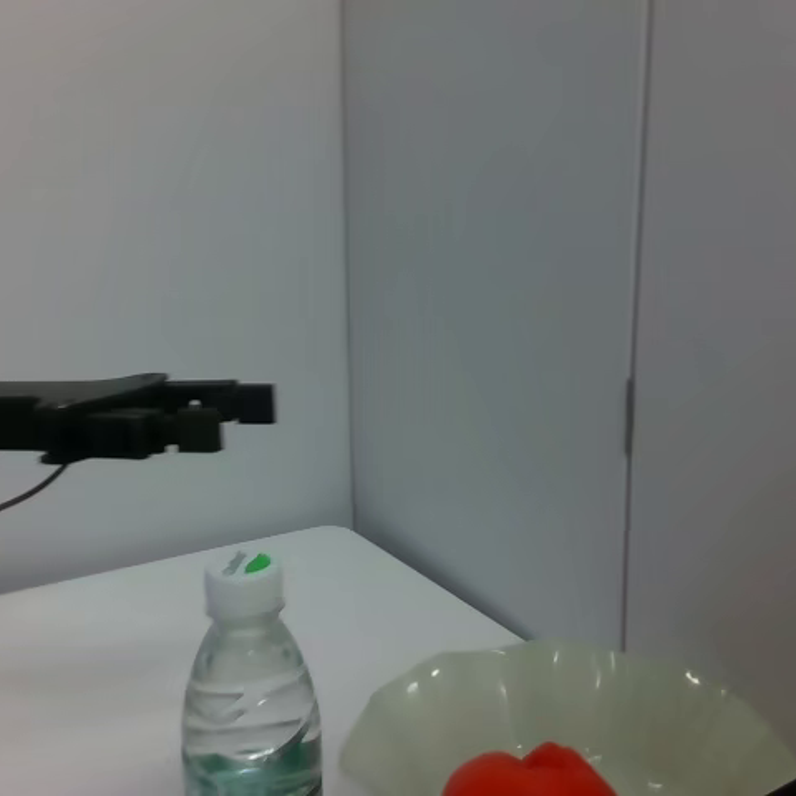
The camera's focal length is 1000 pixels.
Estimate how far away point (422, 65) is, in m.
0.763
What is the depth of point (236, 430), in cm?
91.4
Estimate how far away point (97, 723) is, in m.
0.628
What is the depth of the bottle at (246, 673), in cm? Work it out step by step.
Physical size: about 5.0 cm
Edge pixels: (189, 673), (309, 673)
Size in pixels = 309 - 189 = 120 px
Distance from the camera = focal length * physical size / size in pixels = 1000 * 5.0 / 120 = 41.7 cm
